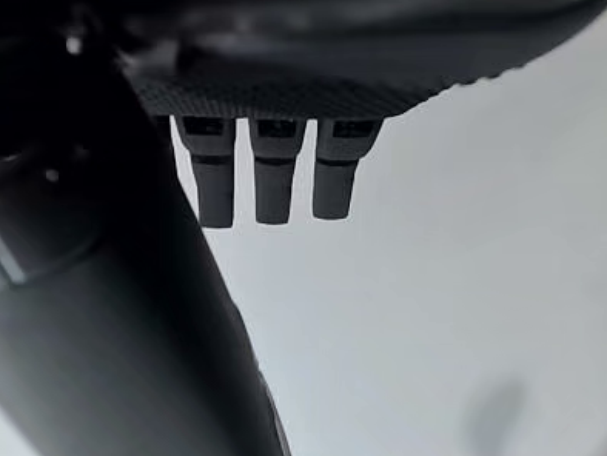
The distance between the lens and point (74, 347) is 62mm.
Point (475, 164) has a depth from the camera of 398mm.
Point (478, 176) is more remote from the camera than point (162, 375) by 330mm.
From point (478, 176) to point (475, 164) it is 10mm.
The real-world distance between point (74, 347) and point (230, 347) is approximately 26mm.
